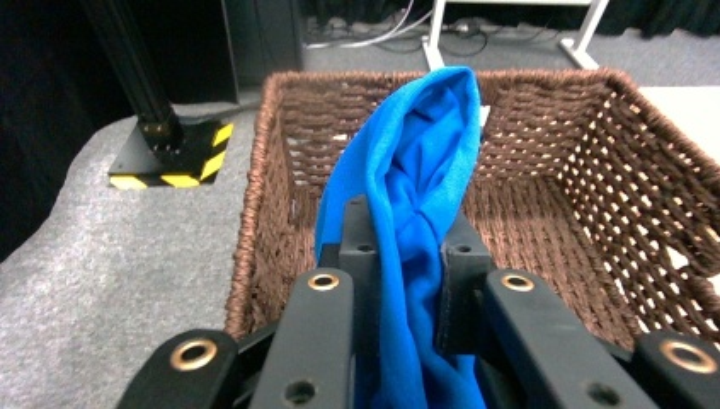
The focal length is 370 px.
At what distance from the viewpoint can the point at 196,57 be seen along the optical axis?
115.5 cm

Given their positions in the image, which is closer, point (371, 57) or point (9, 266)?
point (9, 266)

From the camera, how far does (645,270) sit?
0.251 meters

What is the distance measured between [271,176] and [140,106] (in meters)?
1.151

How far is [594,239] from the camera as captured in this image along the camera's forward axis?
298mm

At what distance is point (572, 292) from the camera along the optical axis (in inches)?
11.06

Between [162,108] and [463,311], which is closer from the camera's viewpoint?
[463,311]

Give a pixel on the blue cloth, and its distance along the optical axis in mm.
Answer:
[412, 205], 94 mm

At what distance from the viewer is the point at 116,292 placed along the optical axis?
93.4cm

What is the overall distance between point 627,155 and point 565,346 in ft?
0.882

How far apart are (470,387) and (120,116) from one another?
58.11 inches

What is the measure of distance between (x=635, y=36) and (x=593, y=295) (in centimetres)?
239.3

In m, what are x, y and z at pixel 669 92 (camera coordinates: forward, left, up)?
(0.482, -0.408, 0.147)

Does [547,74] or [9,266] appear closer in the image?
[547,74]

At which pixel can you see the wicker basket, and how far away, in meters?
(586, 179), 0.305 meters

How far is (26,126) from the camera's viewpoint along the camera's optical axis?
3.004ft

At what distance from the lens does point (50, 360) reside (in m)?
0.818

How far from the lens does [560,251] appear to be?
0.305 metres

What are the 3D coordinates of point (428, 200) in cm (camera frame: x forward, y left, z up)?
(9.1, -1.7, 0.1)
